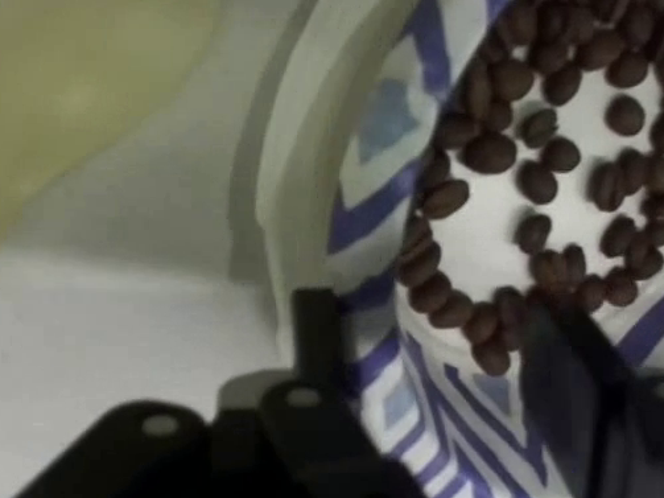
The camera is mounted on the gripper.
How far is the coffee beans near (x=559, y=156) from where the picture was taken in m?
Answer:
0.207
How far is the point at (x=411, y=315) from where the picture was taken in m?
Answer:
0.209
How far is the point at (x=12, y=229) from where the picture was taken in m?
Answer:
0.177
How far is the spoon near (x=45, y=98) from where the picture was taken in m?
Answer:
0.167
How far is the point at (x=566, y=317) from where the picture was taken in m?
Answer:
0.157
